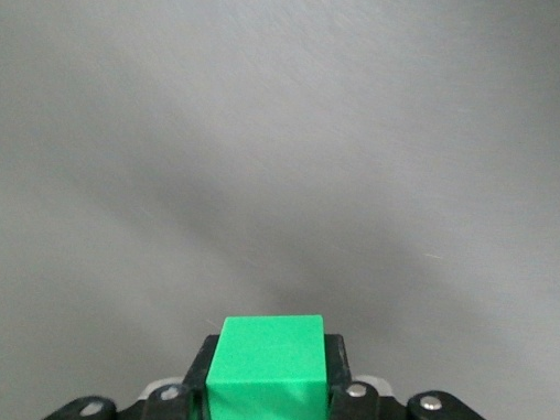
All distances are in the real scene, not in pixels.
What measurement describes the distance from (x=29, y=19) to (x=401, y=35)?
0.191 metres

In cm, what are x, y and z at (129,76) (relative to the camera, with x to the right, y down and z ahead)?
(-7.9, -7.0, 22.9)

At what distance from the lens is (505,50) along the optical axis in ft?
0.678

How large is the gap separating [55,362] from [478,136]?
11.20 inches

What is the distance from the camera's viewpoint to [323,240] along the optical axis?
23.8 cm

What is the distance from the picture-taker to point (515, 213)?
0.734ft

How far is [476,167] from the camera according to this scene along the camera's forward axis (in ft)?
0.723

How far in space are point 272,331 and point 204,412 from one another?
0.033 meters

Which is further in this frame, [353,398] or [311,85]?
[311,85]

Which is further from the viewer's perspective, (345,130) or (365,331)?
(365,331)

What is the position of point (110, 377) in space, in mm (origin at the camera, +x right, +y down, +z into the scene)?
(-106, 106, 271)

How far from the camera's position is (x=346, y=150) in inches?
8.88

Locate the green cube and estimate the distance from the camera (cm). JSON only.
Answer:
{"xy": [269, 406], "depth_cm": 12.4}

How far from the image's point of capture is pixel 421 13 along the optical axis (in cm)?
20.7

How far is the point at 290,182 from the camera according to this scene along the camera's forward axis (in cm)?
23.3

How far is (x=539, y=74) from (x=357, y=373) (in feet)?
0.631

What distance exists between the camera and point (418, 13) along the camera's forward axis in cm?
20.7

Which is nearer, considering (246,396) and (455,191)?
(246,396)
